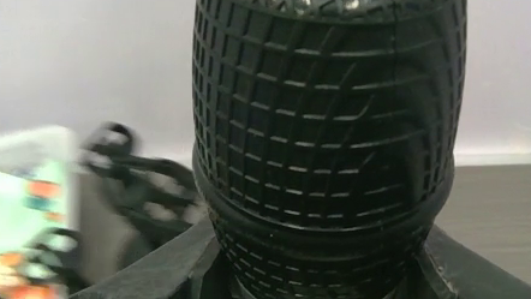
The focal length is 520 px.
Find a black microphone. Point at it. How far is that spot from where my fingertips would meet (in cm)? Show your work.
Where the fingertips would meet: pixel (320, 205), depth ~ 14.9 cm
Black microphone: pixel (328, 34), depth ~ 6.8 cm
Ahead = object depth - fingertip depth = 6.8 - 14.9 = -8.1 cm
Right of the fingertips ~ 0.3 cm
Down from the fingertips ~ -3.2 cm
Distance = sqrt(ahead**2 + right**2 + down**2) = sqrt((-8.1)**2 + 0.3**2 + (-3.2)**2) = 8.7 cm
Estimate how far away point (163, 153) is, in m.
0.808
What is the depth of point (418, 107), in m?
0.078
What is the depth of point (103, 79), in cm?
71.8
